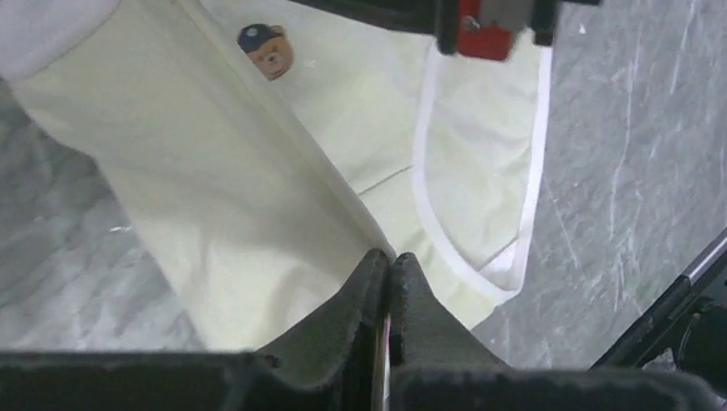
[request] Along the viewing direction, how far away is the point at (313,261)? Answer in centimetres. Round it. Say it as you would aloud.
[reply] twenty-two centimetres
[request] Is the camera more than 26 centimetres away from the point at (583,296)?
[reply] yes
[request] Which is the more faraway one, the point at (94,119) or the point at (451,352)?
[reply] the point at (94,119)
